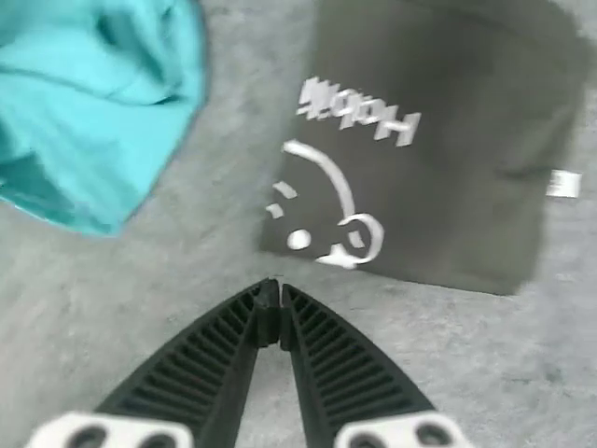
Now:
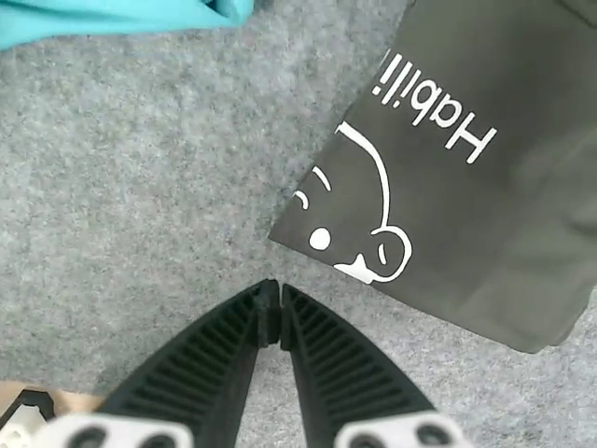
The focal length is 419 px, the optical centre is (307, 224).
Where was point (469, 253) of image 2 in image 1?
[428, 220]
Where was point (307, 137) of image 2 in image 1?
[264, 162]
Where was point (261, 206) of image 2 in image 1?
[244, 226]
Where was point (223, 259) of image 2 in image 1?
[225, 278]
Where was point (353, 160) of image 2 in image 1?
[304, 168]
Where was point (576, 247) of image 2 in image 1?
[520, 191]
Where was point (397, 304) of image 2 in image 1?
[388, 281]
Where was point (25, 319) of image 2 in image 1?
[79, 369]
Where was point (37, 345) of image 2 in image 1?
[94, 389]
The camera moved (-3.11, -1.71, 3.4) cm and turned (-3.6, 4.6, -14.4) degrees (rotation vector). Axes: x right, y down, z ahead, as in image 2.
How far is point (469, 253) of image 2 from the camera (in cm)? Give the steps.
Same point in image 1: (428, 220)
Lens distortion: small
With the camera's turn undone = (428, 220) rotated by (3.6, -4.6, 14.4) degrees = (393, 220)
Disparity in x = 393 - 469 = -76 px
Pixels from centre = 393 - 307 = 86 px
Depth = (focal length · move right - pixels from centre · move ahead) / disparity = (419 · (-3.11) - 86 · 3.4) / (-76) = (-1303.09 - 292.4) / (-76) = -1595.49 / (-76) = 21.0 cm
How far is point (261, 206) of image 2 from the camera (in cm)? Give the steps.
Same point in image 1: (244, 226)
Lens distortion: small
With the camera's turn undone = (244, 226) rotated by (3.6, -4.6, 14.4) degrees = (214, 179)
Disparity in x = 214 - 261 = -47 px
Pixels from centre = 214 - 307 = -93 px
Depth = (focal length · move right - pixels from centre · move ahead) / disparity = (419 · (-3.11) - (-93) · 3.4) / (-47) = (-1303.09 - (-316.2)) / (-47) = -986.89 / (-47) = 21.0 cm
